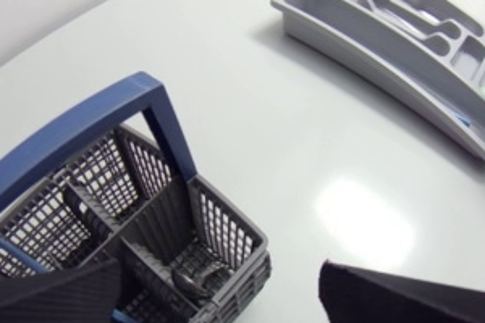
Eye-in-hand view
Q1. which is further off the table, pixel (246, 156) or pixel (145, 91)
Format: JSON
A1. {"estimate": "pixel (145, 91)"}

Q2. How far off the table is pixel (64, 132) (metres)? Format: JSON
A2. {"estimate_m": 0.215}

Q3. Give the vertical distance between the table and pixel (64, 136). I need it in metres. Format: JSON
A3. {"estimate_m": 0.215}

